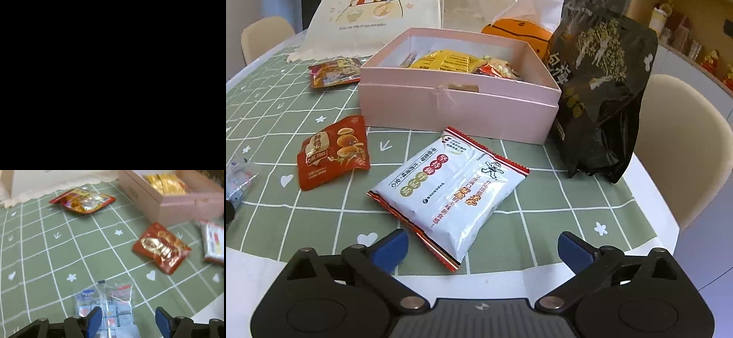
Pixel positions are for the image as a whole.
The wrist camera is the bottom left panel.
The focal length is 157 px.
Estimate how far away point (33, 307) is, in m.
0.175
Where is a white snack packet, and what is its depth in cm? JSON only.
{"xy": [221, 244], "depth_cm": 23.8}
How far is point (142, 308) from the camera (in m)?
0.187
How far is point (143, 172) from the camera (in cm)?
35.5
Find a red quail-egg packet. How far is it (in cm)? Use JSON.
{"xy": [161, 248], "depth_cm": 22.6}
